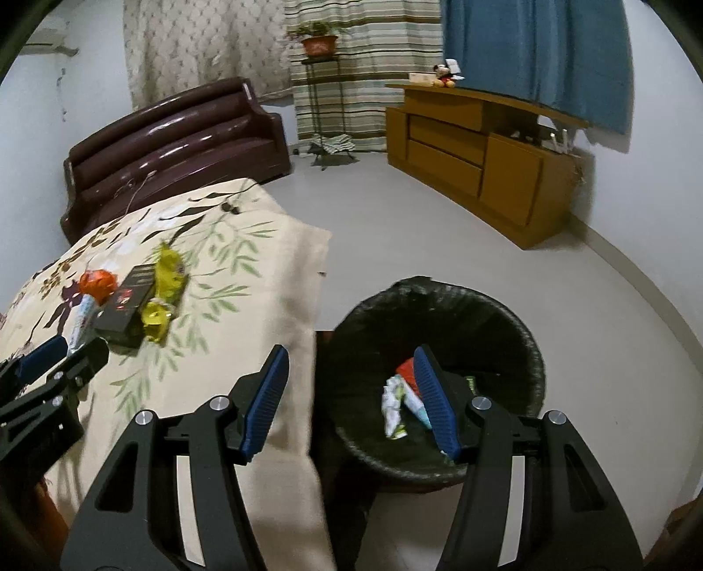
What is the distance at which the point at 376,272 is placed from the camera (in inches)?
43.57

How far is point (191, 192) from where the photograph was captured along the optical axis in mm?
449

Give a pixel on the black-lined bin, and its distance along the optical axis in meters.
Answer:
(519, 334), 0.265 meters

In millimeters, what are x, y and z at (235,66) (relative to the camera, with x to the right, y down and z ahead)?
(-1078, -2009, 1732)

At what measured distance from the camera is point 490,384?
0.30m

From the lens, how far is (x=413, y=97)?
1339 millimetres

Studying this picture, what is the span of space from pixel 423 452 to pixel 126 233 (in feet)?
1.85

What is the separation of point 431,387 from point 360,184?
1.84 m

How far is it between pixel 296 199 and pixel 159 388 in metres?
1.68

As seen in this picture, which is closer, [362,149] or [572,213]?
[572,213]

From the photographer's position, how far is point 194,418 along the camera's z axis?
2.49 inches

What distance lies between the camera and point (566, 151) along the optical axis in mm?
835

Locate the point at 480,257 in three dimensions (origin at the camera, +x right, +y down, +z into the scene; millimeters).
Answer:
(583, -121, 1125)

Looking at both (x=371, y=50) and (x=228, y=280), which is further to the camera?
(x=371, y=50)

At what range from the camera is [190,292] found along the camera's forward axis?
208 mm

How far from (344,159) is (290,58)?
1191 mm

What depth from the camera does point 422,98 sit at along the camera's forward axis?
1.28m

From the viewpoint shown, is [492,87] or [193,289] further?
[492,87]
